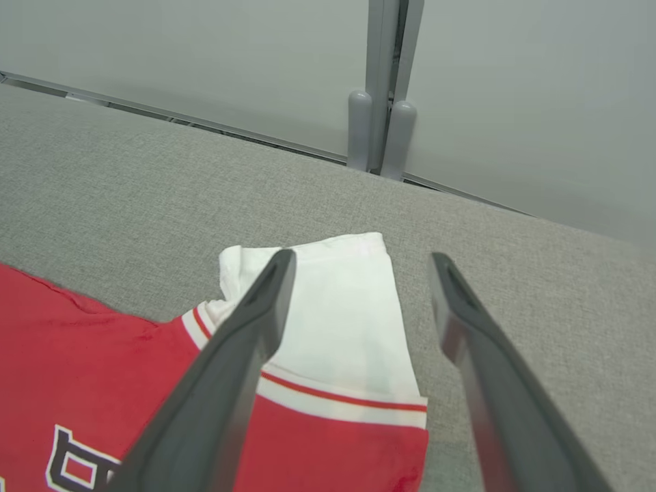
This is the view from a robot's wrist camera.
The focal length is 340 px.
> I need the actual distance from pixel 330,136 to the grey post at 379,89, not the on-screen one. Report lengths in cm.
Approximately 14.6 centimetres.
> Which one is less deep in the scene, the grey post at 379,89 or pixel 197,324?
Pixel 197,324.
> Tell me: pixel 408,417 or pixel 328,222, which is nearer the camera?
Pixel 408,417.
